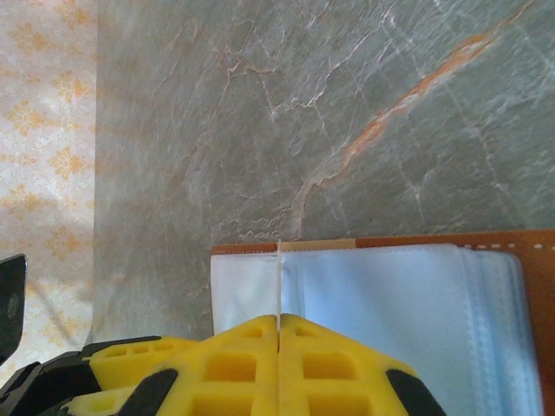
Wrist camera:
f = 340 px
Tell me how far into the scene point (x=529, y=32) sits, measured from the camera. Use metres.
~0.075 metres.
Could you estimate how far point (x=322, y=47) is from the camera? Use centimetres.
~12.8 centimetres.
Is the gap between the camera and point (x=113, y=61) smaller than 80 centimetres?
Yes.
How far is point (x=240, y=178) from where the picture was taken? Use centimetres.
~17.3 centimetres.
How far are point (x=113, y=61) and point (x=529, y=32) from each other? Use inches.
~19.5 inches.
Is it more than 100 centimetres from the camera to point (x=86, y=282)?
No.
